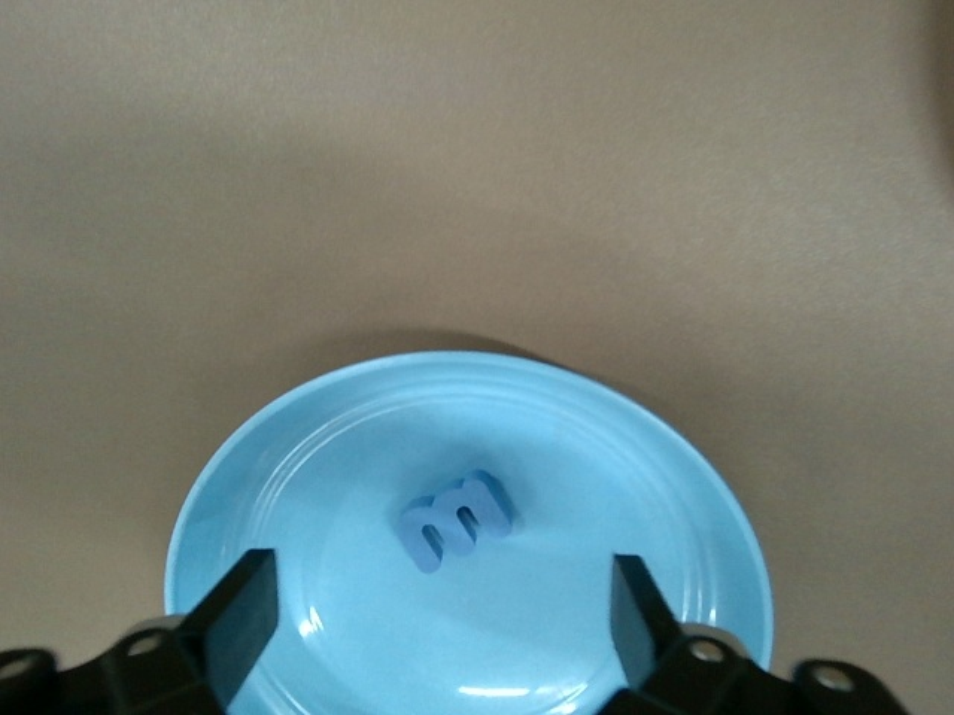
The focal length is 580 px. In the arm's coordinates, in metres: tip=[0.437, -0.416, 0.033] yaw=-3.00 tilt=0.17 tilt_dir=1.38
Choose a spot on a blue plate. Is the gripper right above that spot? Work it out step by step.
Blue plate: at (298, 446)
Going straight down, the gripper lands at: (454, 535)
Error right in the image ≈ -0.049 m
Error up in the image ≈ 0.031 m
Image right, in the arm's axes = (cos(yaw), sin(yaw)) = (cos(-3.00), sin(-3.00)) = (-0.990, -0.141)
Image up, in the arm's axes = (-sin(yaw), cos(yaw)) = (0.141, -0.990)
Move = error right × image right + error up × image up = -0.049 × (-0.990, -0.141) + 0.031 × (0.141, -0.990) = (0.053, -0.024) m
New position = tip + move = (0.437, -0.416) + (0.053, -0.024) = (0.490, -0.440) m
Distance to move = √(0.053² + (-0.024)²) = 0.058 m
Lined up (within 0.02 m)? 0.058 ≥ 0.02, so no
